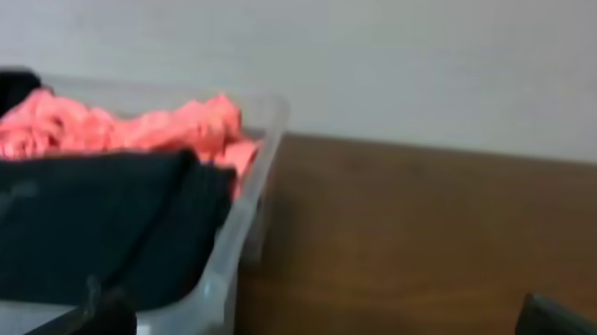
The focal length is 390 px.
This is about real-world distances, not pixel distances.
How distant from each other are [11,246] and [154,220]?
0.06m

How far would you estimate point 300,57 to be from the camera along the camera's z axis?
580 millimetres

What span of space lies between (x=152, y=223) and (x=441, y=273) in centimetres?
26.7

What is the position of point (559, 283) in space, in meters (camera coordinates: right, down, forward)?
(0.252, 0.112, 0.348)

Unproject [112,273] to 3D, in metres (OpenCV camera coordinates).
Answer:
(-0.088, 0.051, 0.188)

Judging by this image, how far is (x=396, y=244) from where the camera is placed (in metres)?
0.39

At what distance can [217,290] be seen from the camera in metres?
0.16

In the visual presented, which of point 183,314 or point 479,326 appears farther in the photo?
point 479,326

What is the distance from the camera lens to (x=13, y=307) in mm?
143

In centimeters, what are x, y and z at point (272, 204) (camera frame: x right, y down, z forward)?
(-2.8, 4.4, 45.0)

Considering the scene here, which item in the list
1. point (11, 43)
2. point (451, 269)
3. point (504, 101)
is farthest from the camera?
point (11, 43)

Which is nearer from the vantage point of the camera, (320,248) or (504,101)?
(320,248)

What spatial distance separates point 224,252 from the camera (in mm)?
176

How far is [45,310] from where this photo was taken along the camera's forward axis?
0.14m

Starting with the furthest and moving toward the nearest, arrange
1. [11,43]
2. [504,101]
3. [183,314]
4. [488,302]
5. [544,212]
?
1. [11,43]
2. [504,101]
3. [544,212]
4. [488,302]
5. [183,314]

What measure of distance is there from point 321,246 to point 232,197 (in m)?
0.15

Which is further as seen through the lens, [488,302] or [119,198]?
[488,302]

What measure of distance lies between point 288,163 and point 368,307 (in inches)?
10.51

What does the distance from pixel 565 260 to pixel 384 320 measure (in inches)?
8.64

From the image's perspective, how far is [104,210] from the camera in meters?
0.21

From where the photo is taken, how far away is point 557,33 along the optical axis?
1.702 feet

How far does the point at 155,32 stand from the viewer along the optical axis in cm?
58.3
